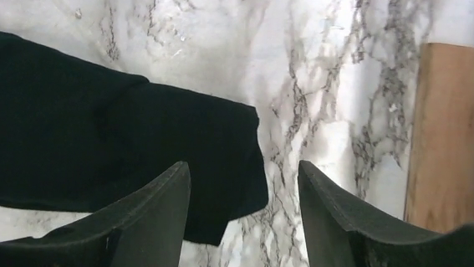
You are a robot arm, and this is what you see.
Is the black cloth @ (82, 132) farther from the camera than the wooden board @ (465, 176)? Answer farther if so, closer if not.
closer
Sideways direction to move the gripper away from the black cloth @ (82, 132)?
right
Does steering the gripper right carry it away from the wooden board @ (465, 176)?
nope
